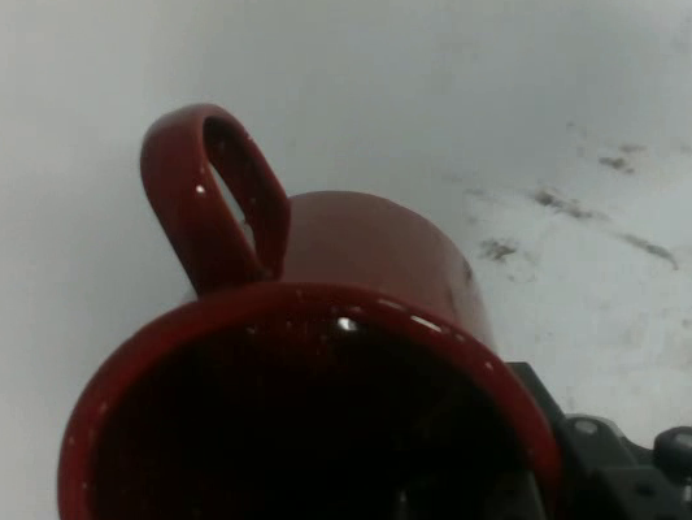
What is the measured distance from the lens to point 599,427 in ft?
0.440

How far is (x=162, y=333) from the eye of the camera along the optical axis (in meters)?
0.116

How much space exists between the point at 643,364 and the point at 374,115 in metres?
0.122

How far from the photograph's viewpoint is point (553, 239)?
10.05 inches

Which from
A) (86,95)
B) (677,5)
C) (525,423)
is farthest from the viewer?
(86,95)

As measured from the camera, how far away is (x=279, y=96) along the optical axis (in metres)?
0.262

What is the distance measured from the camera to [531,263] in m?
0.259

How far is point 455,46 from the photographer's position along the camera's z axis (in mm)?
245

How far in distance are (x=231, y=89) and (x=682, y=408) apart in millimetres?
185

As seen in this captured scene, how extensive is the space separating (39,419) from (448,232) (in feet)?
0.608

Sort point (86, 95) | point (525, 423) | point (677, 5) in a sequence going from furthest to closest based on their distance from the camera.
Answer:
point (86, 95) → point (677, 5) → point (525, 423)

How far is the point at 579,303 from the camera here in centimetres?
25.9

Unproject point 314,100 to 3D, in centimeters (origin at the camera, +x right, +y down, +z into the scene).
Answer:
(-1.0, -5.3, 26.0)

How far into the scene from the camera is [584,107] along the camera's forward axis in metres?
0.241

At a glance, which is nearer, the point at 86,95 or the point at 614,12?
the point at 614,12

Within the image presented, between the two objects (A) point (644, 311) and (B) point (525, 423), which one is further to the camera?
(A) point (644, 311)

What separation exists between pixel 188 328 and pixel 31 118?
0.200m

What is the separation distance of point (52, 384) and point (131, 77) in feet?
0.421

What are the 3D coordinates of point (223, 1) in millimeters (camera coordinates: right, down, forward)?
(-39, -84, 257)

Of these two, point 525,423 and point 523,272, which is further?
point 523,272

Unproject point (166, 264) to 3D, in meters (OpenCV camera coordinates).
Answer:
(-0.065, 0.002, 0.290)

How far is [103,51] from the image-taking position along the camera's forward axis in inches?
10.65
